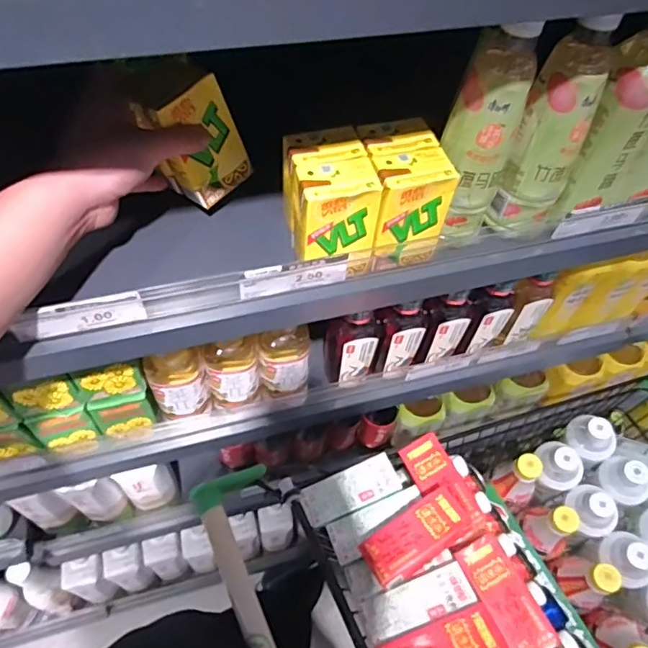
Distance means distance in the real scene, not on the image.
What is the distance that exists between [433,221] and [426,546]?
381mm

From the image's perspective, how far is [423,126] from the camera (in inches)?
18.64

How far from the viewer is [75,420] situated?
1.970 ft

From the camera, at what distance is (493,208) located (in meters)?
0.520

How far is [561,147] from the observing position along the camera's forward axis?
0.457 meters

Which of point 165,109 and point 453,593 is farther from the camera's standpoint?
point 453,593

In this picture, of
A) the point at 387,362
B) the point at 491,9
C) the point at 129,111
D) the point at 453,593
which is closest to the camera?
the point at 491,9

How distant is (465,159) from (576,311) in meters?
0.401

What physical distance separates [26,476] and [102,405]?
0.167 metres

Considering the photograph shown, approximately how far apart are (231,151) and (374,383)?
1.215ft

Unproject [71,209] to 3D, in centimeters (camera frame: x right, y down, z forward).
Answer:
(-18.6, -8.5, 38.9)

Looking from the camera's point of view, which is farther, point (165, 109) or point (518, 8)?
point (165, 109)

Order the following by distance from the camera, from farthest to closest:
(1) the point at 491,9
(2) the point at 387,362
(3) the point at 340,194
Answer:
(2) the point at 387,362 → (3) the point at 340,194 → (1) the point at 491,9

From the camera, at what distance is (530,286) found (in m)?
0.684

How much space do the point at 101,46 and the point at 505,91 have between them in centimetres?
29.3

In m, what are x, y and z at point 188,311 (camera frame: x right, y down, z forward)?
(-0.121, -0.011, 0.472)

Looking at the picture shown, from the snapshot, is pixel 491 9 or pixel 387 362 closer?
pixel 491 9

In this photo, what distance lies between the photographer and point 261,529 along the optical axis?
44.60 inches

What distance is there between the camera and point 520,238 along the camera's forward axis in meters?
0.537

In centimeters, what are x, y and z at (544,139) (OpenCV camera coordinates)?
(19.1, -16.0, 45.6)

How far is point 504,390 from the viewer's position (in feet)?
3.308

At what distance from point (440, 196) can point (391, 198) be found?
1.84 inches

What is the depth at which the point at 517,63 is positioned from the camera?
1.334 feet
